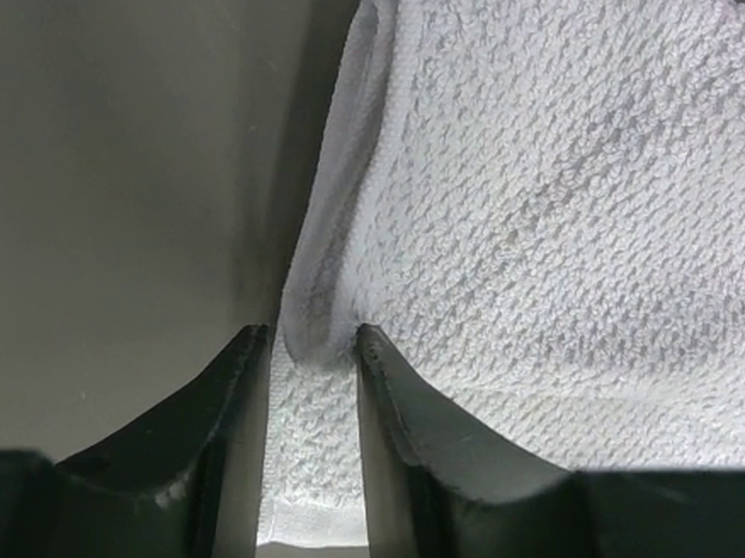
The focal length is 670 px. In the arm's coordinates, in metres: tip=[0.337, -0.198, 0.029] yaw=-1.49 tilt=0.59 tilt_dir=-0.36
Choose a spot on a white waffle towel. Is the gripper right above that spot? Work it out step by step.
White waffle towel: pixel (575, 199)
Going straight down, the gripper lands at: (310, 341)
Gap right in the picture ≈ 0.062 m
Gap up in the picture ≈ 0.029 m
Picture right, in the arm's axes = (cos(yaw), sin(yaw)) = (cos(-1.49), sin(-1.49)) = (0.081, -0.997)
Picture up, in the arm's axes = (-sin(yaw), cos(yaw)) = (0.997, 0.081)
Move = gap right · picture right + gap up · picture up = 0.062 · (0.081, -0.997) + 0.029 · (0.997, 0.081) = (0.034, -0.059) m
New position = tip + move = (0.337, -0.198) + (0.034, -0.059) = (0.371, -0.257) m
Distance to move = √(0.034² + (-0.059)²) = 0.068 m
Lined up (within 0.02 m)? 0.068 ≥ 0.02, so no
